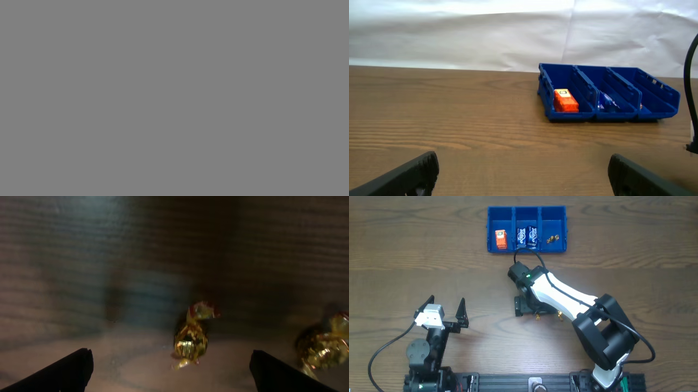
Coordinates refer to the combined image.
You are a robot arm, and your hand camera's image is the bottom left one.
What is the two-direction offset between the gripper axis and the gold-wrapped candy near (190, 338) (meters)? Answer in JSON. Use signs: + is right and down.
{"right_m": 0.009, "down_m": -0.006}
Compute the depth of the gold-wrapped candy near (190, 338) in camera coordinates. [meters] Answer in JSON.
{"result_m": 0.099}
